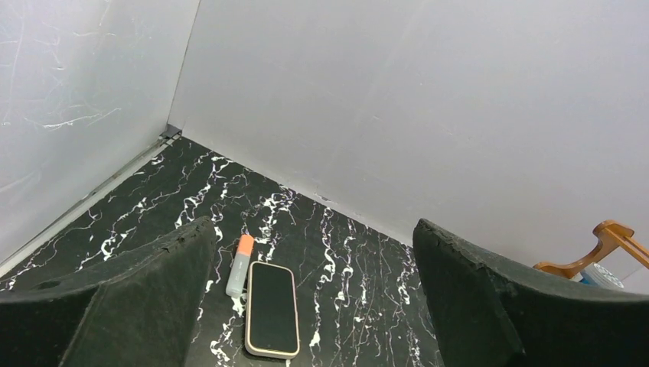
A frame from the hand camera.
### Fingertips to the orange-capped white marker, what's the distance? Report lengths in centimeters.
43

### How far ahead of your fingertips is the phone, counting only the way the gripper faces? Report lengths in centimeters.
9

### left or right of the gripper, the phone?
left

